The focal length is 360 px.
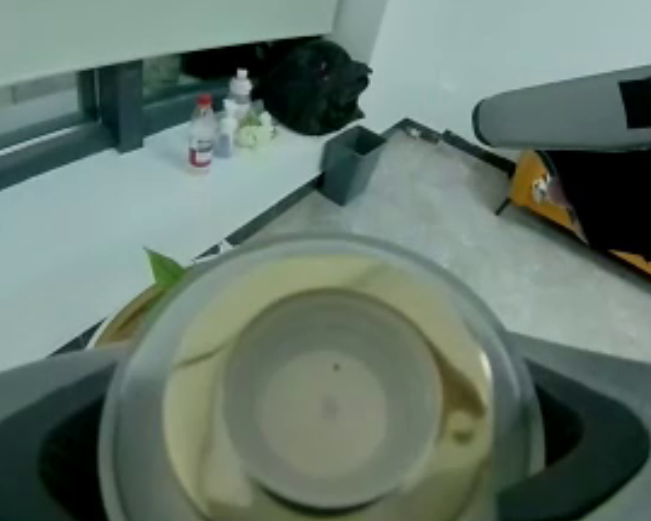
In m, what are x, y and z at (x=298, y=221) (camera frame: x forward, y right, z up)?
(1.512, -0.111, 0.158)

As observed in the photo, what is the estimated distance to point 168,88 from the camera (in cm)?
116.4

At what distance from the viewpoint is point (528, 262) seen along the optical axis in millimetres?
1647

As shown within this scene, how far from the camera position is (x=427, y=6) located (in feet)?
4.882

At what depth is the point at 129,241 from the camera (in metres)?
0.815

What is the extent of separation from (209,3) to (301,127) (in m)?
0.531

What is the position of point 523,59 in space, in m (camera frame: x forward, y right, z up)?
(1.815, 1.224, 1.148)

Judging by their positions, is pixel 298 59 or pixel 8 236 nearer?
pixel 8 236

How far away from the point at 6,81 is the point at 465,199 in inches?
77.88

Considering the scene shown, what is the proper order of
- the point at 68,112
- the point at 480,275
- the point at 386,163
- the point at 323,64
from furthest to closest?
1. the point at 386,163
2. the point at 480,275
3. the point at 323,64
4. the point at 68,112

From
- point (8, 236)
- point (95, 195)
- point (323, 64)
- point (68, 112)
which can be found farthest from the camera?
point (323, 64)

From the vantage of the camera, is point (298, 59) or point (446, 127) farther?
point (446, 127)

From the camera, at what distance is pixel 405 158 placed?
2077 mm

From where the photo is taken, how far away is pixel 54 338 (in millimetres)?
771

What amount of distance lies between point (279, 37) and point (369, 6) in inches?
16.61

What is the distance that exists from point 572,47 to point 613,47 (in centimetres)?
25.1

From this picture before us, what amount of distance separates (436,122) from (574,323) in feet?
4.954

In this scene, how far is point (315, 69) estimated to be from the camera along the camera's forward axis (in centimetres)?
112.8

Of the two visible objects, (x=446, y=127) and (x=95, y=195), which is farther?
(x=446, y=127)

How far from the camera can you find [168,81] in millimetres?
1201

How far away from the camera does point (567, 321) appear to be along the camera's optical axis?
144.1cm

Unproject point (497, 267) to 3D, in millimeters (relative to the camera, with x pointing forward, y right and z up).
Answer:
(1580, 761, -56)

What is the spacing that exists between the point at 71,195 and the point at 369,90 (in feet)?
4.072
